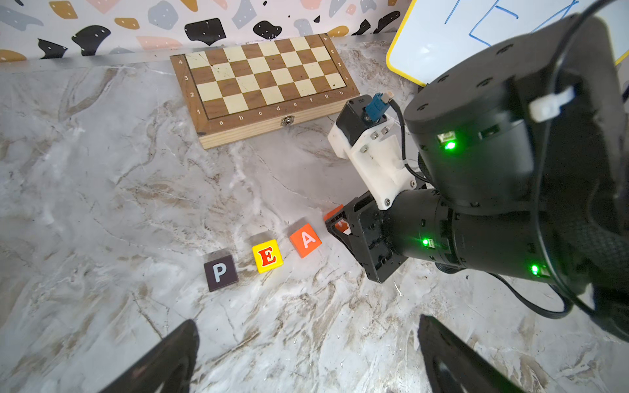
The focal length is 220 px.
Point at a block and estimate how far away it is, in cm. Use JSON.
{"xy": [267, 255], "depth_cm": 25.0}
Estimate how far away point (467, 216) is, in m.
0.139
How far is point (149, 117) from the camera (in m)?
0.291
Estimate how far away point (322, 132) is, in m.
0.339
